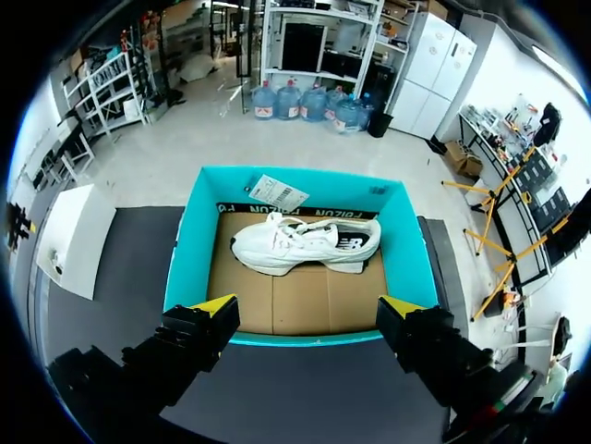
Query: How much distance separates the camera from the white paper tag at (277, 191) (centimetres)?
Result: 38.3
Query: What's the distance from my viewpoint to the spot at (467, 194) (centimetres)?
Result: 183.2
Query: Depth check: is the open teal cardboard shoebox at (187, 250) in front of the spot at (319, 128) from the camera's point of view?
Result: Yep
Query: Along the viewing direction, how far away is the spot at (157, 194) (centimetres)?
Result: 132.6
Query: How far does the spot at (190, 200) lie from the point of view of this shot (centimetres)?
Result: 27.6
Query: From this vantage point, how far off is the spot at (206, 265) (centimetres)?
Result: 34.8
